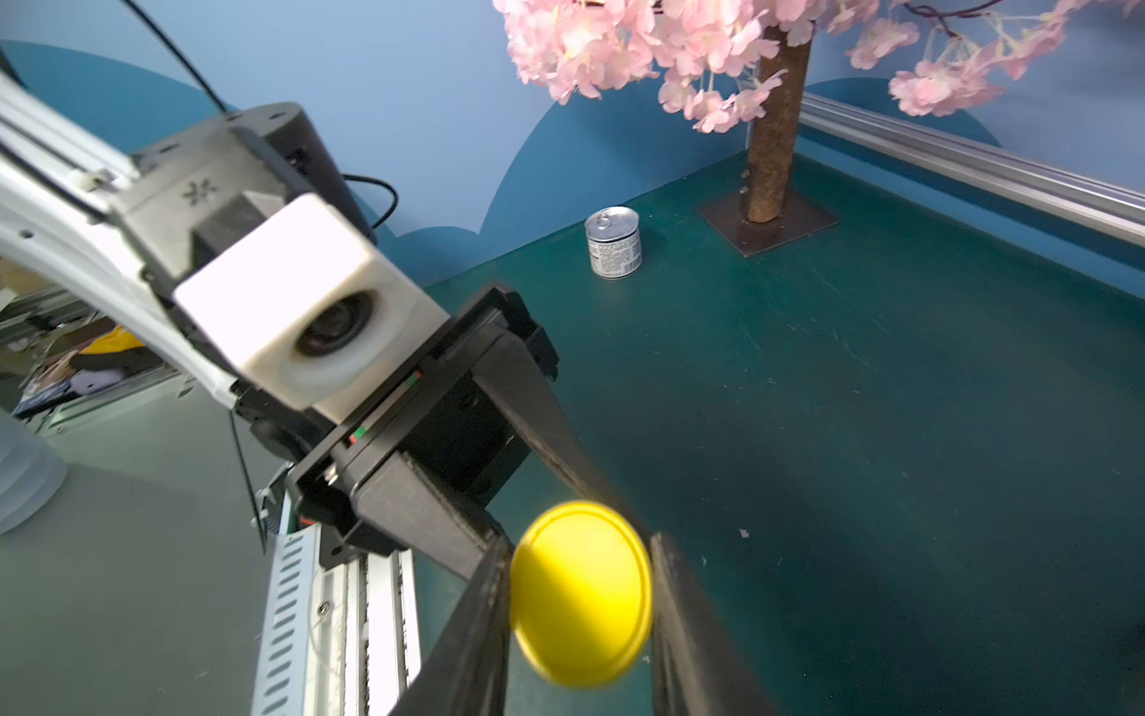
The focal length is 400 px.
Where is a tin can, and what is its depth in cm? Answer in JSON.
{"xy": [614, 225], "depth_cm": 54.9}
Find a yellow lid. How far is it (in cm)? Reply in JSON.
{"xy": [582, 575], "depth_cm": 8.8}
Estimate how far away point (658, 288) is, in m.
0.54
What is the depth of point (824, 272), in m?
0.50
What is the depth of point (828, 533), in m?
0.31
